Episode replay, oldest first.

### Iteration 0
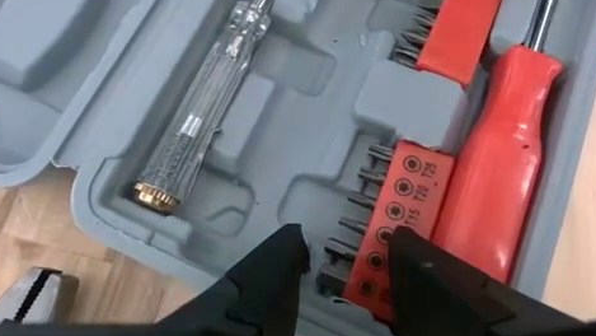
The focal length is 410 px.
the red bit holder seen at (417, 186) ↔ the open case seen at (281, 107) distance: 2 in
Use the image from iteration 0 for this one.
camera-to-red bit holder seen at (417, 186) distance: 4 in
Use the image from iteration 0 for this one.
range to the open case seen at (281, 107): 5 in

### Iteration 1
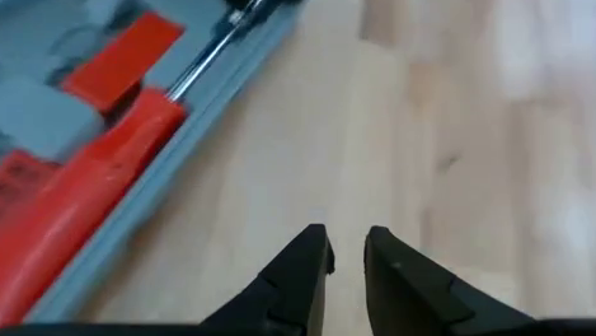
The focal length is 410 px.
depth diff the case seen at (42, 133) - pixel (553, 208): -3 in

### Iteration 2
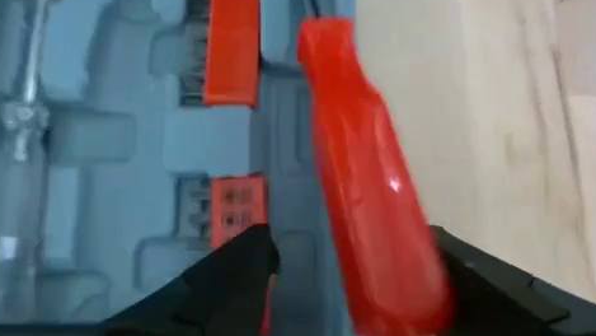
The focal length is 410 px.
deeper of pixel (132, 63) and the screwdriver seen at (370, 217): Pixel (132, 63)
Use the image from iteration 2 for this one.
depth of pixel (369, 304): 3 in
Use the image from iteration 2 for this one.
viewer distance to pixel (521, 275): 3 in
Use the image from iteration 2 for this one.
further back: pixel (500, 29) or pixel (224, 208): Pixel (500, 29)
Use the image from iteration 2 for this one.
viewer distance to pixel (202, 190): 5 in
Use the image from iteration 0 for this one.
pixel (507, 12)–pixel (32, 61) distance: 6 in
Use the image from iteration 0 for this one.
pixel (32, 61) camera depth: 5 in
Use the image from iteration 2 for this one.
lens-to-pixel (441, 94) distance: 7 in
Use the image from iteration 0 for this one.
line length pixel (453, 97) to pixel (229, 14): 3 in
